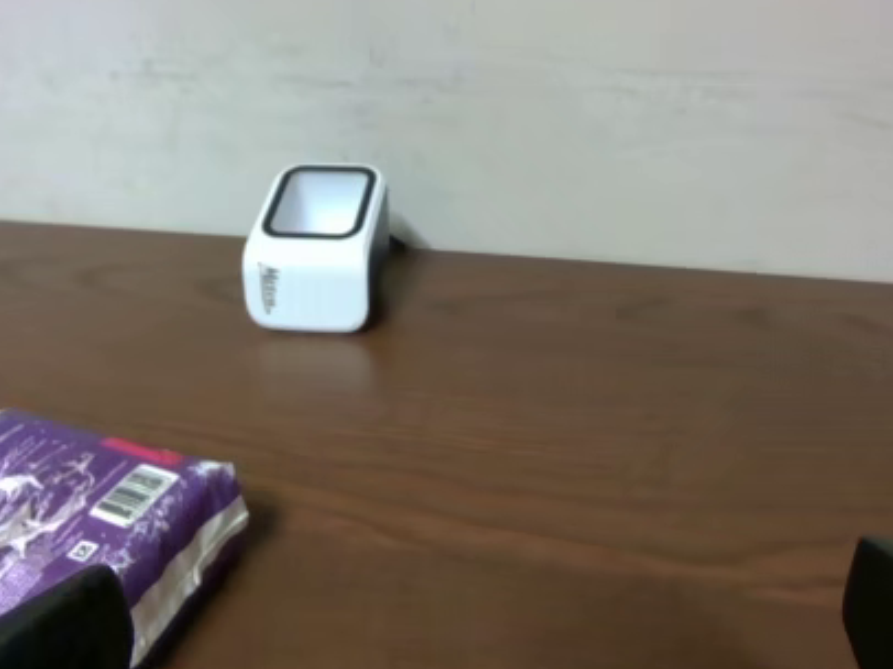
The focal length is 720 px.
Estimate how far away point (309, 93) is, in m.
0.577
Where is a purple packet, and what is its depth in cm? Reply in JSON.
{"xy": [38, 500], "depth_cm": 26.6}
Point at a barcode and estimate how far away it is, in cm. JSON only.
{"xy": [126, 502], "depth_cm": 27.1}
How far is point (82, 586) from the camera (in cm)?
8.7
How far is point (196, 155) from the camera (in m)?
0.622
